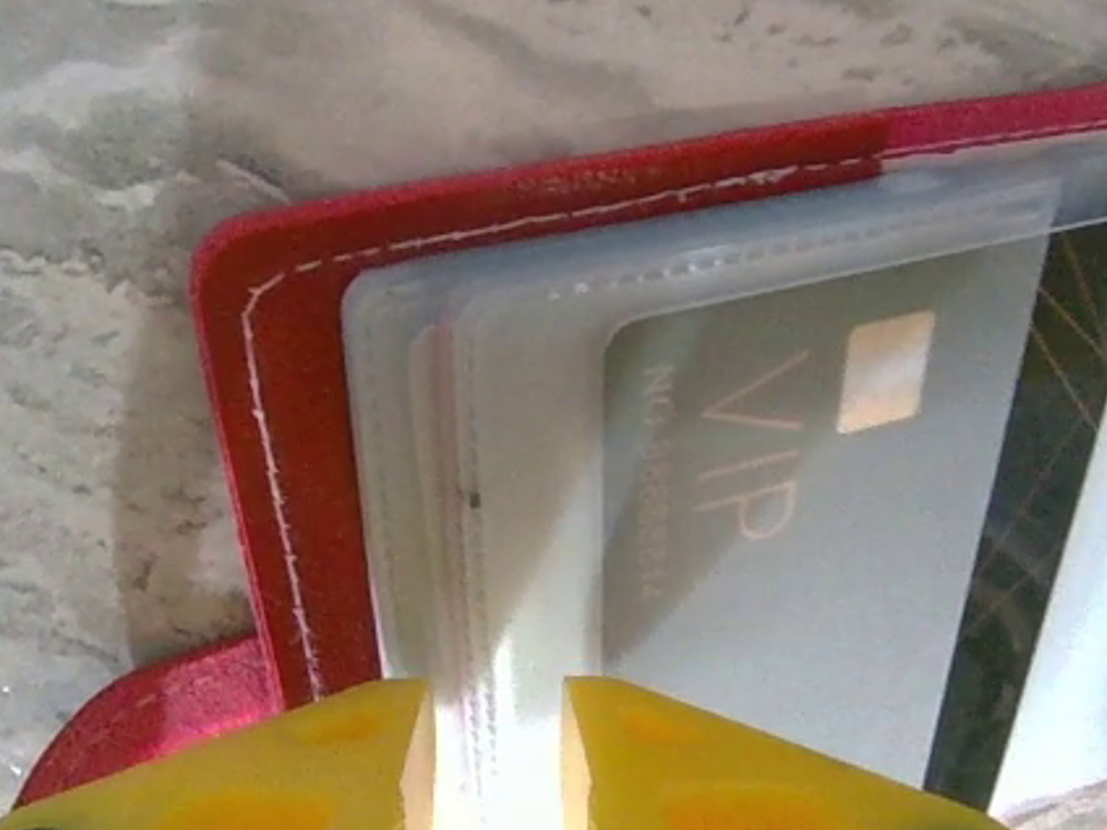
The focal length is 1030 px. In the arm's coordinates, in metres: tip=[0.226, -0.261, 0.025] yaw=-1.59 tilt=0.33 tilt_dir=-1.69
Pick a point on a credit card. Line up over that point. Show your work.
Credit card: at (787, 476)
Going straight down, the gripper lands at: (487, 710)
Offset right in the image: about 0.029 m
Offset up in the image: about 0.021 m
Image right, in the arm's axes = (cos(yaw), sin(yaw)) = (cos(-1.59), sin(-1.59)) = (-0.019, -1.000)
Image up, in the arm's axes = (-sin(yaw), cos(yaw)) = (1.000, -0.019)
Move = offset right * image right + offset up * image up = 0.029 * (-0.019, -1.000) + 0.021 * (1.000, -0.019) = (0.020, -0.029) m
Target = tip + move = (0.226, -0.261) + (0.020, -0.029) = (0.246, -0.290) m
Length of the move = sqrt(0.020^2 + (-0.029)^2) = 0.035 m
Lined up already (within 0.02 m)? 0.035 >= 0.02, so no
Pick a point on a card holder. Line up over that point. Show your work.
Card holder: at (275, 426)
Going straight down, the gripper lands at: (487, 710)
Offset right in the image: about -0.016 m
Offset up in the image: about 0.032 m
Image right, in the arm's axes = (cos(yaw), sin(yaw)) = (cos(-1.59), sin(-1.59)) = (-0.019, -1.000)
Image up, in the arm's axes = (-sin(yaw), cos(yaw)) = (1.000, -0.019)
Move = offset right * image right + offset up * image up = -0.016 * (-0.019, -1.000) + 0.032 * (1.000, -0.019) = (0.032, 0.015) m
Target = tip + move = (0.226, -0.261) + (0.032, 0.015) = (0.258, -0.246) m
Length of the move = sqrt(0.032^2 + 0.015^2) = 0.035 m
Lined up already (within 0.02 m)? 0.035 >= 0.02, so no
